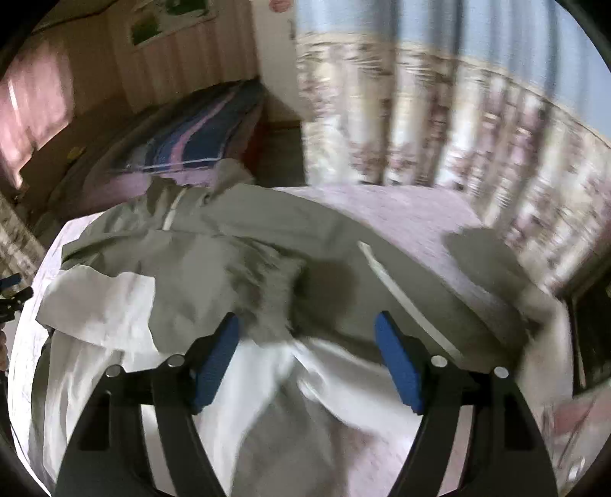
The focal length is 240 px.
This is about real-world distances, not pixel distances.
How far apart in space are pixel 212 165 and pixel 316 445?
1.195m

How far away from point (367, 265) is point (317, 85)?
0.970 feet

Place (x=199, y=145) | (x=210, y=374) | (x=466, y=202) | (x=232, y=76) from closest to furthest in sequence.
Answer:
1. (x=210, y=374)
2. (x=466, y=202)
3. (x=199, y=145)
4. (x=232, y=76)

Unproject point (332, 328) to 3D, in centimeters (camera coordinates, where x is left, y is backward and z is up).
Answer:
(-2.4, -20.9, -7.2)

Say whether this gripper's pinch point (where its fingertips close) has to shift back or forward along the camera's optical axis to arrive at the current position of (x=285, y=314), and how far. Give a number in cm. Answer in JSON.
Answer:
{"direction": "forward", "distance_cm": 7.9}

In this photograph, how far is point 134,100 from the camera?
7.168ft

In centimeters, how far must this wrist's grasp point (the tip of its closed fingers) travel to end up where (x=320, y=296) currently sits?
10.0

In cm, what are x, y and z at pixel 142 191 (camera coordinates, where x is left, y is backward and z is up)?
(103.8, -118.6, 37.5)

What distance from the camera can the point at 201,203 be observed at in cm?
32.2

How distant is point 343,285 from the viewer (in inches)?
9.23

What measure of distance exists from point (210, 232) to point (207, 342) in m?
0.234

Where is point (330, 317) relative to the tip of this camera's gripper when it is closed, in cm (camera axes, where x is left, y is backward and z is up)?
(-2.1, -8.7, -2.6)

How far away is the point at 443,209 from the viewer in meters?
0.324

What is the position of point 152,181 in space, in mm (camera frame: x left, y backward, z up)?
(263, -327, 119)

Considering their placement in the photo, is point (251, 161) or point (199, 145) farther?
point (251, 161)

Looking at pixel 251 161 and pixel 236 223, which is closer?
pixel 236 223

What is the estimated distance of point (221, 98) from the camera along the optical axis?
167.1cm

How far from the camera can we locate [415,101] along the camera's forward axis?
25.6 centimetres

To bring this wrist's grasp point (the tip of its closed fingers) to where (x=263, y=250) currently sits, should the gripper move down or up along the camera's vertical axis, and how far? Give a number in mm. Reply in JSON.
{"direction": "up", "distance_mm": 38}

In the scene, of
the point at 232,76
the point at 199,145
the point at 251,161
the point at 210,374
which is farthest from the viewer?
the point at 232,76

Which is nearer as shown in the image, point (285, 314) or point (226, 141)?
point (285, 314)

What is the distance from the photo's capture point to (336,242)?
257mm

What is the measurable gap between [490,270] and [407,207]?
0.532ft

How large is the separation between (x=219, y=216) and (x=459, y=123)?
0.400 m

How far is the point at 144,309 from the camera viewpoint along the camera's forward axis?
0.236m

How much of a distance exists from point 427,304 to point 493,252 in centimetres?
10.7

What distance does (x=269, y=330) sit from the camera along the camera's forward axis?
0.204 m
